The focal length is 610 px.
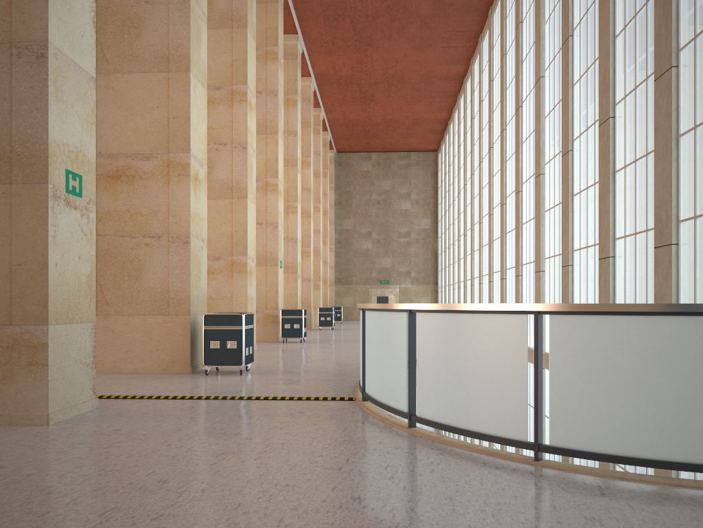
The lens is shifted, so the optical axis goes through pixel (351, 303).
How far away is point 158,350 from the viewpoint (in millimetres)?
15494

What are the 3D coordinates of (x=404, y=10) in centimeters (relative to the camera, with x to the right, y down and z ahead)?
(279, -1557, 3230)

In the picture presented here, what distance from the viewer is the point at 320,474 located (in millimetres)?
6312

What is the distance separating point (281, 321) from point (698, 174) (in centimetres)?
1896

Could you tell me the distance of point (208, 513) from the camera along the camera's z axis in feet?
16.8

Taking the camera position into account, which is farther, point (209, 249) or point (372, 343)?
point (209, 249)

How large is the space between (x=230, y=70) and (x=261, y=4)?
8671 mm

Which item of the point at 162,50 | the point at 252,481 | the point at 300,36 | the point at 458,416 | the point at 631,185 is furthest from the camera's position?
the point at 300,36

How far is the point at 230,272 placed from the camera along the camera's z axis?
22098mm

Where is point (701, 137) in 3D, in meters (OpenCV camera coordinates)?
(6.44, -3.05, 11.18)

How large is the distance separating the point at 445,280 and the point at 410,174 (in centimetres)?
1374

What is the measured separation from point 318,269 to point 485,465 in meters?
42.2

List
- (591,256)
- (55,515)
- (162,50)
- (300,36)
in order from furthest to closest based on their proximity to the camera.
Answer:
(300,36), (591,256), (162,50), (55,515)

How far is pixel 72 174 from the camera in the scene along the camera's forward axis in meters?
9.54

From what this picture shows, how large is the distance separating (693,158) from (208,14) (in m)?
17.6

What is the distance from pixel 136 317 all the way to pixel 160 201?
3009mm

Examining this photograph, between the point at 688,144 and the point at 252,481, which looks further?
the point at 688,144

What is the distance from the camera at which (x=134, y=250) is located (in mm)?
15557

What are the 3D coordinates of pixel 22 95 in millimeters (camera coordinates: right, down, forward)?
(-4812, -3036, 8881)

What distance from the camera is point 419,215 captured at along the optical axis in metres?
62.3

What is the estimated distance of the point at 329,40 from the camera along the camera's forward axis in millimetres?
36008

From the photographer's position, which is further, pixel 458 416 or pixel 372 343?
pixel 372 343

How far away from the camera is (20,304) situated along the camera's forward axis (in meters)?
8.88
